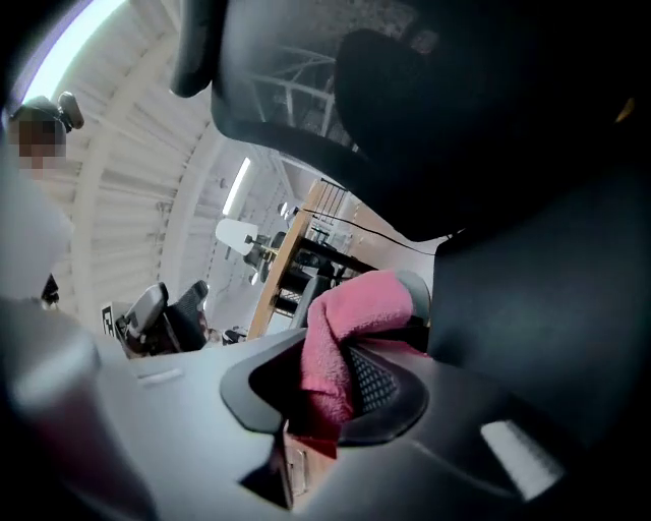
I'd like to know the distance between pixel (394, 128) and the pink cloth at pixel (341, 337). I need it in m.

Around 0.196 m.

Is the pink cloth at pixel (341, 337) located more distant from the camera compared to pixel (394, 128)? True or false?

false

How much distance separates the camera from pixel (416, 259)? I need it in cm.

Pixel (416, 259) sits about 90.2 cm away.

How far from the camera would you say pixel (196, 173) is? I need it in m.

Estimated at 1.774 m.

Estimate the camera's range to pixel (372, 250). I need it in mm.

It's about 1575 mm away.

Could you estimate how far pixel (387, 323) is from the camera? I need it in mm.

About 94 mm.

